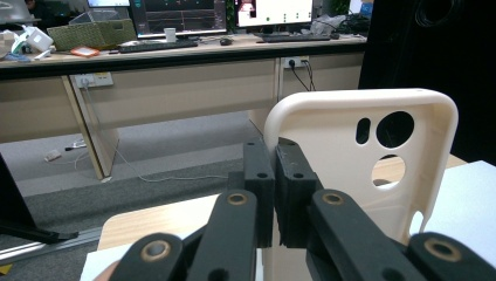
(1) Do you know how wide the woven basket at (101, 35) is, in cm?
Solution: 12.2 cm
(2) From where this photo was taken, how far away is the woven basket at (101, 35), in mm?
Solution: 1348 mm
